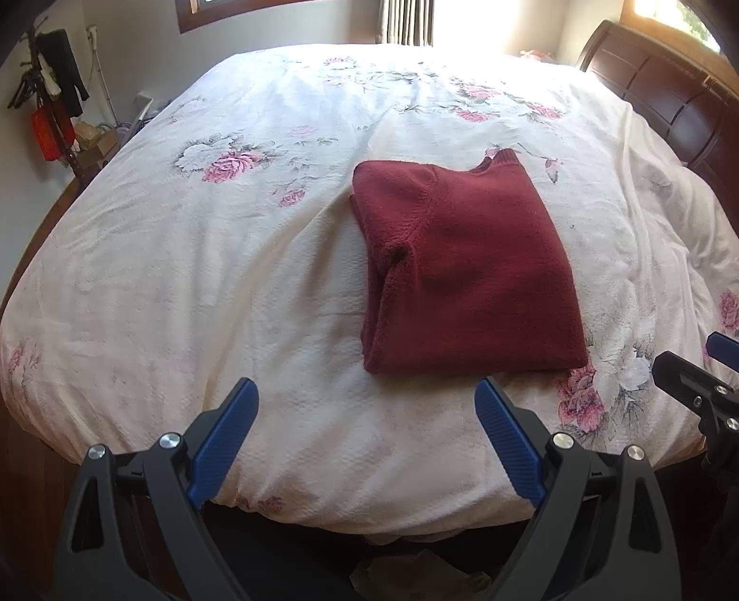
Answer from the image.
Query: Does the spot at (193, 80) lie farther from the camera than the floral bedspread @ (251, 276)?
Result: yes
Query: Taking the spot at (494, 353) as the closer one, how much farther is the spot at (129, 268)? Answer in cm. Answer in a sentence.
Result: Measured from the camera, the spot at (129, 268) sits behind the spot at (494, 353) by 7cm.
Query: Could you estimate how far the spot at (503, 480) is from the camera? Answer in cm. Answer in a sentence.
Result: Looking through the camera, the spot at (503, 480) is about 20cm away.
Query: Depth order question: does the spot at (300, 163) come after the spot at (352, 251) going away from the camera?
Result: yes
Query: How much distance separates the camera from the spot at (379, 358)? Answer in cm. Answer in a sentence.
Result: Along the camera's viewing axis, the spot at (379, 358) is 23cm out.
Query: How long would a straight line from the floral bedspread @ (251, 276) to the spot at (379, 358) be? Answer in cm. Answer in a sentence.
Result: The floral bedspread @ (251, 276) and the spot at (379, 358) sit about 17cm from each other.
